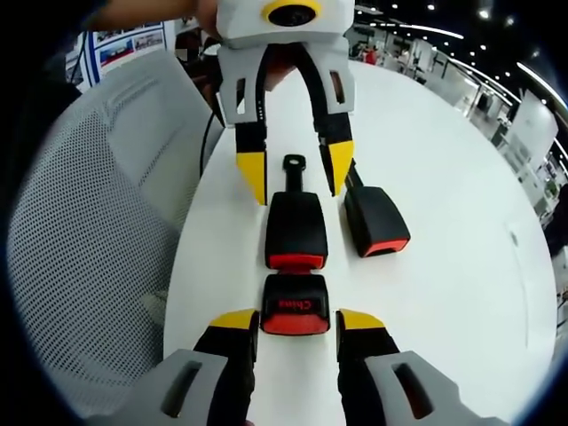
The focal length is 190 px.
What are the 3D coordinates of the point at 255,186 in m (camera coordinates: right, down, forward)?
(-0.028, -0.027, 0.150)

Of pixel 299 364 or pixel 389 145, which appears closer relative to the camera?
pixel 299 364

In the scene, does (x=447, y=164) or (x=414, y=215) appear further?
(x=447, y=164)

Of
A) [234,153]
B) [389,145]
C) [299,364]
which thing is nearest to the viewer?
[299,364]

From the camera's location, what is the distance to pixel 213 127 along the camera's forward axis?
0.932 feet

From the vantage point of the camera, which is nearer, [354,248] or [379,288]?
[379,288]

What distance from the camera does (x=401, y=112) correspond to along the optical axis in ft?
1.343

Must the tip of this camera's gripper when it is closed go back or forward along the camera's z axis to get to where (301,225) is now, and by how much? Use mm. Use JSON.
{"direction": "forward", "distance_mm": 32}

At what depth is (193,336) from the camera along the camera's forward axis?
13.0 cm

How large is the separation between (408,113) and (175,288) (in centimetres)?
66.2

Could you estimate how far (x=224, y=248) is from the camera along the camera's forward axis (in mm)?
179

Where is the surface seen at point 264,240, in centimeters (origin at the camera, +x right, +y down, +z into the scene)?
(-2.6, 2.0, 18.6)

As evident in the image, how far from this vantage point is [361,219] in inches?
6.61

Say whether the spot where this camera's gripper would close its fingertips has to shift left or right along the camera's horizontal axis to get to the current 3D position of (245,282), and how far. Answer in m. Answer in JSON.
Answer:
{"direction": "left", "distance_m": 0.044}

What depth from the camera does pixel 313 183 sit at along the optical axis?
229mm

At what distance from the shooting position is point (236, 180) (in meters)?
0.229

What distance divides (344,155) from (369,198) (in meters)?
0.060

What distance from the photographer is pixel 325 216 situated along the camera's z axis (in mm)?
203

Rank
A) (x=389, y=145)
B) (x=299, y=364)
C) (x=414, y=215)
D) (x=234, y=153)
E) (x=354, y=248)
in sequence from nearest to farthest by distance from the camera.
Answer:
(x=299, y=364)
(x=354, y=248)
(x=414, y=215)
(x=234, y=153)
(x=389, y=145)

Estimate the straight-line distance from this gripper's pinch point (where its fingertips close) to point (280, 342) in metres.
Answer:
0.043

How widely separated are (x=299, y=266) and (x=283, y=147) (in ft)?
0.613

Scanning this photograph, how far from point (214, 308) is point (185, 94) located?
0.308m

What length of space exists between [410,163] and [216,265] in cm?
32.7

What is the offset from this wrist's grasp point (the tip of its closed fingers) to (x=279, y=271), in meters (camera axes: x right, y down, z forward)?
(-0.014, -0.016, 0.039)

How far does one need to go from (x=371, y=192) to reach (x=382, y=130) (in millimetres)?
233

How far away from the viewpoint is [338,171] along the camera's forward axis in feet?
0.494

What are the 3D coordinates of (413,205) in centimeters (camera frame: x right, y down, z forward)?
(16.8, -1.9, 21.7)
